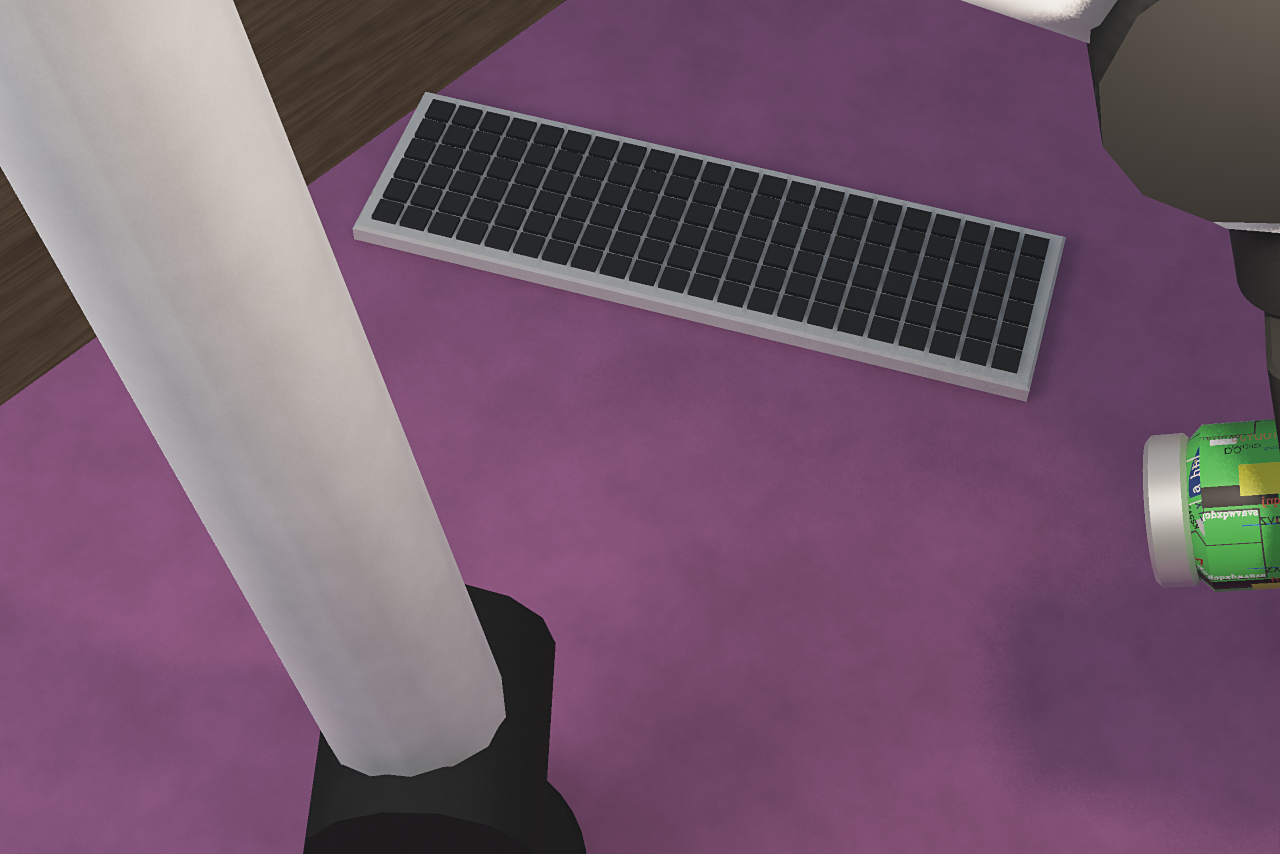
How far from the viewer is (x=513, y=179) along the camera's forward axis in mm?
1275

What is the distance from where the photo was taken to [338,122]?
90.54 inches

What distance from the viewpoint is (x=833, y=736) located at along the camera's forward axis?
105.3 centimetres

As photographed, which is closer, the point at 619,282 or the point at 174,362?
the point at 174,362

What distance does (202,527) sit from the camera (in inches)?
44.43

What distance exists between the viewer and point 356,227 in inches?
49.22

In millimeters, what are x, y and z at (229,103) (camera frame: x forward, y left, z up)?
(539, 112, 88)

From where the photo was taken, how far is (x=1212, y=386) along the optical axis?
1.198 meters

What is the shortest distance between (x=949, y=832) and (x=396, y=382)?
0.424m

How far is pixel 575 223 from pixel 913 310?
0.220 metres

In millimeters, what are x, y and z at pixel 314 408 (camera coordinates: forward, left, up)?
(628, 104, 6)

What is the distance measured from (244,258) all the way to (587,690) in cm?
54.0

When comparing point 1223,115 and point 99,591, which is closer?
point 1223,115

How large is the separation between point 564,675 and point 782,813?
14.1 cm

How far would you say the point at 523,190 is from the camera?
1.265 m

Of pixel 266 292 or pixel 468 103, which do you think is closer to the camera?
pixel 266 292

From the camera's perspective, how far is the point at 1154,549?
695mm

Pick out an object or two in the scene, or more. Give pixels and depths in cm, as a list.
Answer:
- jar (1214, 506): 68.2 cm
